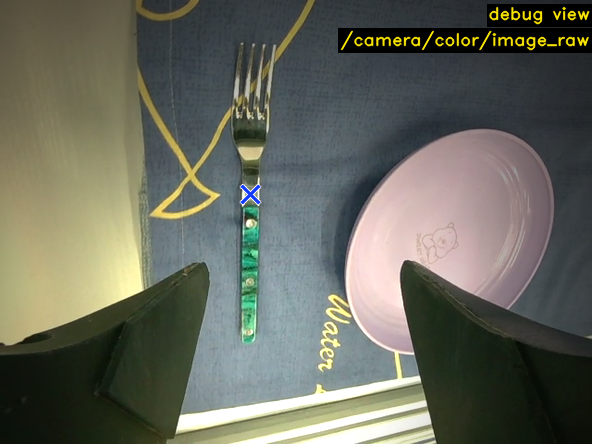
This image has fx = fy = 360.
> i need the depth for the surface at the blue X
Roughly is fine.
~10 in.
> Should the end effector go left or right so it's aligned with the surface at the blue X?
Left.
